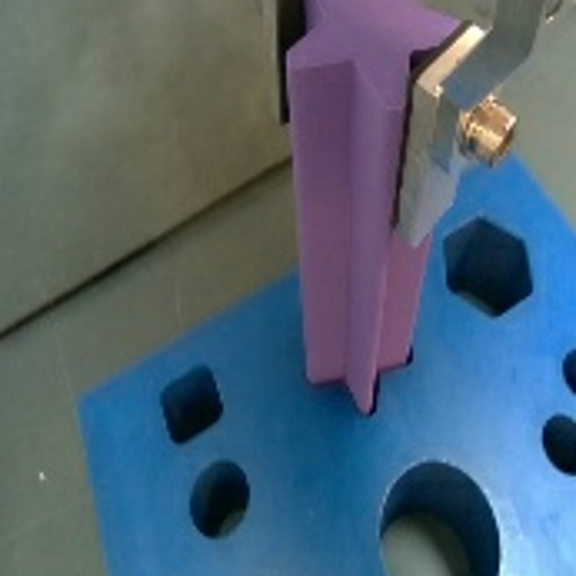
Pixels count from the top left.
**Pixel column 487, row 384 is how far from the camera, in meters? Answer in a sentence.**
The camera's distance to pixel column 487, row 384 comes out to 0.214m.

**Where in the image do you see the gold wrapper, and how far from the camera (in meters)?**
I can't answer that: there isn't a gold wrapper in the photo.

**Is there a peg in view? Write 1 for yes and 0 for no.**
1

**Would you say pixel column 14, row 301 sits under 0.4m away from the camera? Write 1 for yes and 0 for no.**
1

